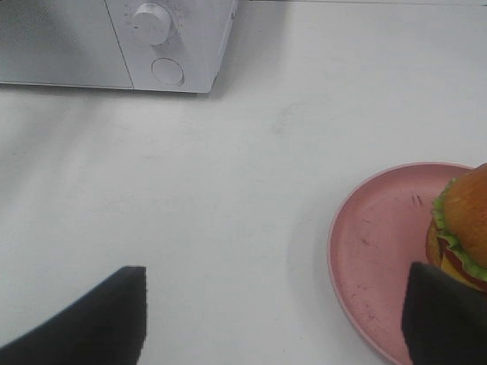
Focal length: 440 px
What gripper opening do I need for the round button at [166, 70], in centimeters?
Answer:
The round button at [166, 70]: about 3.5 centimeters.
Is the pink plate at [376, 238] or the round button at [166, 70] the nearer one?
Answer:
The closer one is the pink plate.
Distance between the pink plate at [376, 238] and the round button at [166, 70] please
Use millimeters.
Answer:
Somewhere around 294 millimeters.
